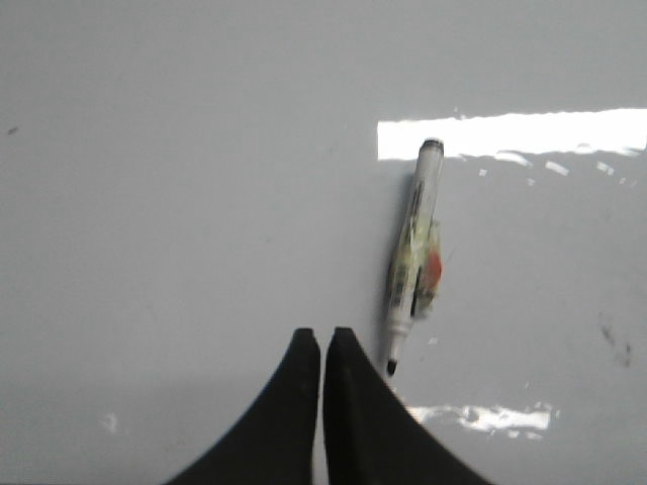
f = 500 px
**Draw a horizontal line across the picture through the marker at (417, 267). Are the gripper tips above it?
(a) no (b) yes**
a

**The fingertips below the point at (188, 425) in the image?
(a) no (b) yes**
a

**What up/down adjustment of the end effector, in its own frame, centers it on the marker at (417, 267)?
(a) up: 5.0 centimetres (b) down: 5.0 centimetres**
b

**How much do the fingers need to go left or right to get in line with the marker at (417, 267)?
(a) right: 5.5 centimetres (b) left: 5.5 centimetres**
a

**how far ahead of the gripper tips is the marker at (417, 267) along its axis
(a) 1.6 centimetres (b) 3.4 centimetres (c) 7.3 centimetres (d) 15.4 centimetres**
d

